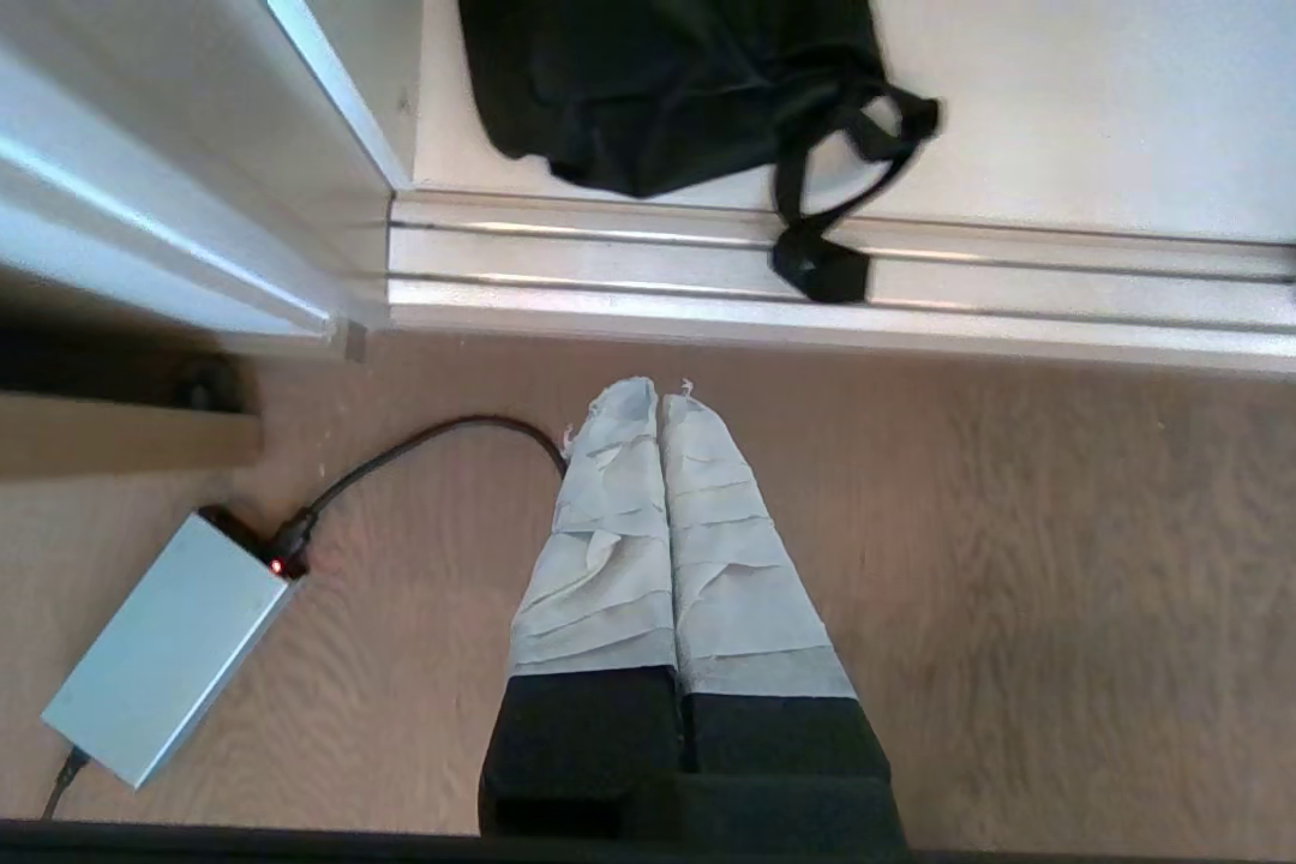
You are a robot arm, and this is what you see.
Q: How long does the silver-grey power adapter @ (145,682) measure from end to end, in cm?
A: 22.3 cm
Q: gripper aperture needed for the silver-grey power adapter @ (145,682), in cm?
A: 11.0 cm
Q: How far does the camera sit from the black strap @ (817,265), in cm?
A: 62.0 cm
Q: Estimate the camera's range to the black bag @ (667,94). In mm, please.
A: 578 mm
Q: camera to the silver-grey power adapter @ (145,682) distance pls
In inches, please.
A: 25.5 in
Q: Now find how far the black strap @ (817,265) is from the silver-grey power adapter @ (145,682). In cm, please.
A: 65.5 cm
